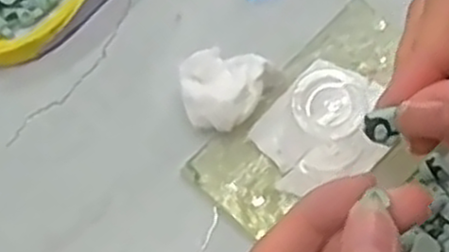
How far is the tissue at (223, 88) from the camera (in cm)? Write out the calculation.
Opposite edges: (179, 76), (279, 76)
Real size ≈ 4.1 cm
Size in pixels = 279 − 179 = 100 px
Focal length ≈ 740 px
Distance = focal length × real size / size in pixels = 740 × 4.1 / 100 = 30.3 cm
